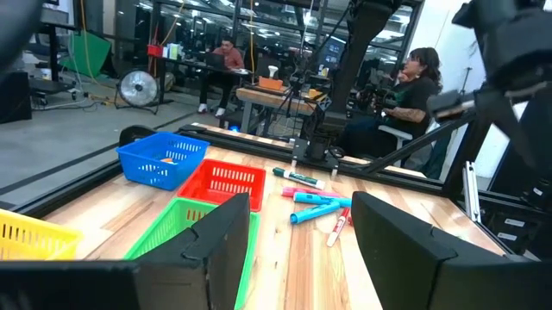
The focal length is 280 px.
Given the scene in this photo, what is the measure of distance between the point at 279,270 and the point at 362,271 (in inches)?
4.72

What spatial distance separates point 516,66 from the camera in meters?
0.278

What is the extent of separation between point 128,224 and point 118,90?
3.872 m

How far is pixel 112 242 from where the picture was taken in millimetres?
343

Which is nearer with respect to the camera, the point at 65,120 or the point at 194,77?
the point at 65,120

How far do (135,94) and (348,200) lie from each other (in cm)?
379.5

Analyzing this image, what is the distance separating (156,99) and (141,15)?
131.2cm

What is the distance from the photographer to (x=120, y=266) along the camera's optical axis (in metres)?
0.035

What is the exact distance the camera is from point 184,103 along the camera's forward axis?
172.44 inches

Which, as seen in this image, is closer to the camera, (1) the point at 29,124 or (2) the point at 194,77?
(1) the point at 29,124

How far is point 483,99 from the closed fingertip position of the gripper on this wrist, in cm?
30.4

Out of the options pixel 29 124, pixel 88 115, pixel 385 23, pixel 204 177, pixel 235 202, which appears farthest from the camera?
pixel 88 115

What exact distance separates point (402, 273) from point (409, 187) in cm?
72.3

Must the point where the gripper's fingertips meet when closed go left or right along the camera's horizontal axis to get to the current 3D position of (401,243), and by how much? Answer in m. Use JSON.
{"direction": "right", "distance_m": 0.022}

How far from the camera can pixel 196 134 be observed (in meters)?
0.758

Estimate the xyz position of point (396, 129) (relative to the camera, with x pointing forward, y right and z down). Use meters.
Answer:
(2.018, 0.858, -0.204)

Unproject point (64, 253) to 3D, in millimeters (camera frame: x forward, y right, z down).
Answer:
(244, -188, 85)

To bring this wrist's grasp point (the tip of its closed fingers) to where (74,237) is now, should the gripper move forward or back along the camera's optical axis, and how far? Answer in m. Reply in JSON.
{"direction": "forward", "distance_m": 0.157}

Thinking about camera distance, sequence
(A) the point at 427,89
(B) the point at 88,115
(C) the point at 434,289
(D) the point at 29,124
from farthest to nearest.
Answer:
(B) the point at 88,115, (D) the point at 29,124, (A) the point at 427,89, (C) the point at 434,289

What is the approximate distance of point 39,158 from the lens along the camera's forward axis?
7.315 feet

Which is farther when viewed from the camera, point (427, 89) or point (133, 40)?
point (133, 40)

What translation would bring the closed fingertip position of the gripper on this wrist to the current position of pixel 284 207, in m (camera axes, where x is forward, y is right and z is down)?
(0.404, 0.002, 0.072)

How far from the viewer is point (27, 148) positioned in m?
2.351

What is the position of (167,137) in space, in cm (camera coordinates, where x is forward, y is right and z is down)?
(59.7, -23.6, -4.4)

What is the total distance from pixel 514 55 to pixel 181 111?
4154 millimetres

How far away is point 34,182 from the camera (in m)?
1.900

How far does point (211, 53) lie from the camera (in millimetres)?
3517
